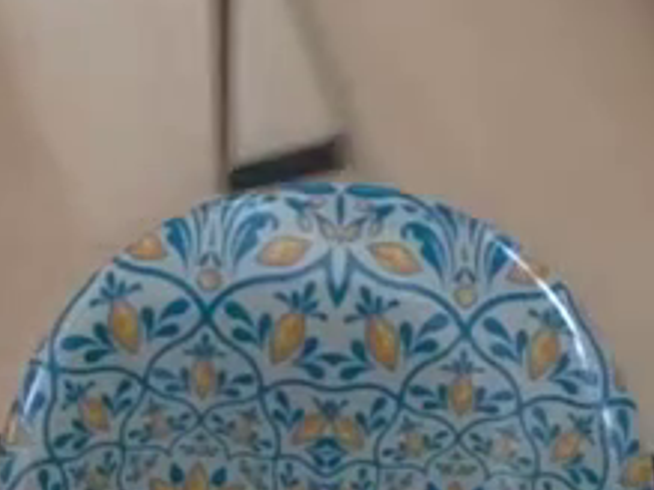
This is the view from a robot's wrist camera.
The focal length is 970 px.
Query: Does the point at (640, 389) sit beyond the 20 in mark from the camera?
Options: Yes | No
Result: No
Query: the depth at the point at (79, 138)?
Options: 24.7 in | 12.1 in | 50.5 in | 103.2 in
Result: 12.1 in
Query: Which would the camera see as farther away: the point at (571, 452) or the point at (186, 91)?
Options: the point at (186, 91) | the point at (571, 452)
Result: the point at (186, 91)
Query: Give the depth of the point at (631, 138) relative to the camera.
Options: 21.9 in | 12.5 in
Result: 12.5 in
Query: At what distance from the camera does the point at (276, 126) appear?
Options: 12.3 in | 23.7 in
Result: 12.3 in
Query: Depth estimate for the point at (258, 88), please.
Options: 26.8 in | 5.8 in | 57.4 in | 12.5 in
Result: 12.5 in
